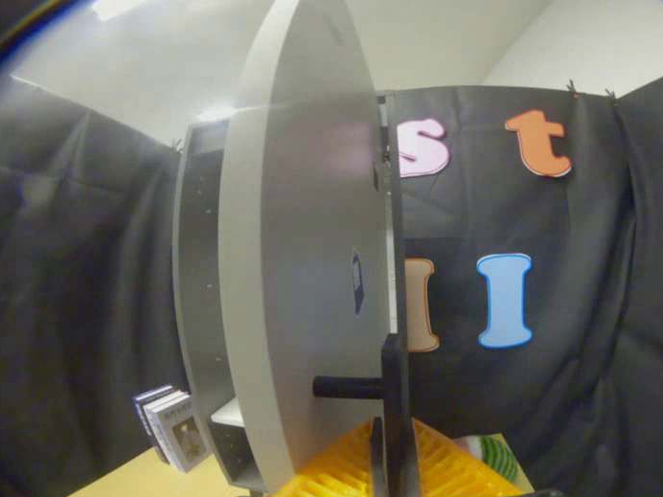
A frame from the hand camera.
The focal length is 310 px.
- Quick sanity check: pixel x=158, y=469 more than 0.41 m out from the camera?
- yes
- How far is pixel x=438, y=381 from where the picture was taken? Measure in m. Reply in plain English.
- The depth is 0.793 m.
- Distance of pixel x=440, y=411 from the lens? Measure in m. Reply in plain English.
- I'd say 0.786 m.
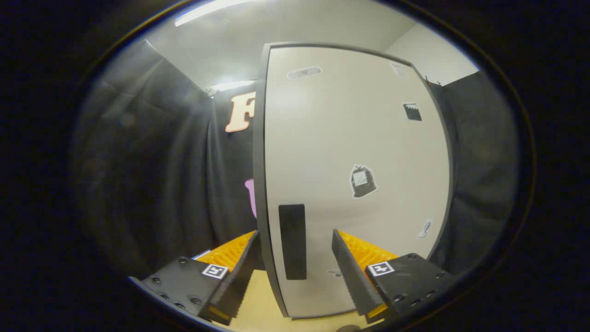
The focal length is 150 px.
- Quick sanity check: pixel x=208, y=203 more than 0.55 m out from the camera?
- yes
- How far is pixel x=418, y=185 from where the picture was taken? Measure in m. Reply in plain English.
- The depth is 0.184 m.
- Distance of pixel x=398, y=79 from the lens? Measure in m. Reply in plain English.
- I'd say 0.191 m.
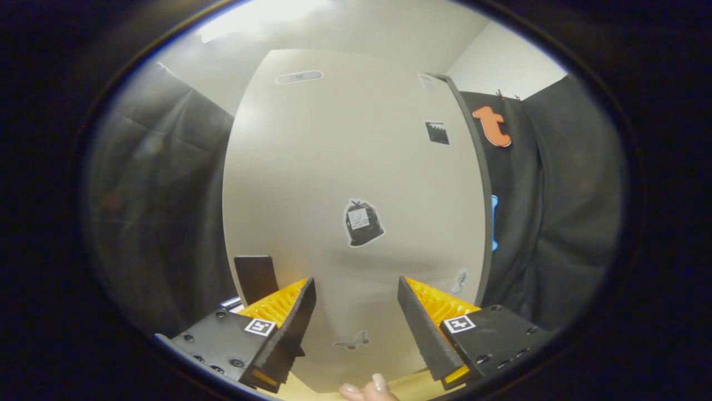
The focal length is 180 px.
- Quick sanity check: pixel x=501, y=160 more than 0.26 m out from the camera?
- yes
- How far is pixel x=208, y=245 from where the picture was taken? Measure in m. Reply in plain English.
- The depth is 0.636 m.
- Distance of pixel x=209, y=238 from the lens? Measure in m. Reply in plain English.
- I'd say 0.654 m.
